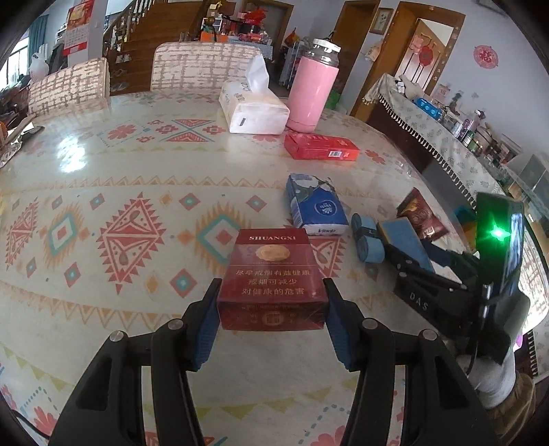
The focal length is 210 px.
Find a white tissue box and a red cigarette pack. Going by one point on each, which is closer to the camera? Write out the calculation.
White tissue box: pixel (258, 113), depth ≈ 29.4 cm
Red cigarette pack: pixel (271, 287), depth ≈ 10.7 cm
Compare the depths: 10.7 < 29.4
Answer: red cigarette pack
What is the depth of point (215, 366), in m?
0.124
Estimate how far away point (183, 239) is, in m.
0.181
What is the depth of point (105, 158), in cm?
21.9
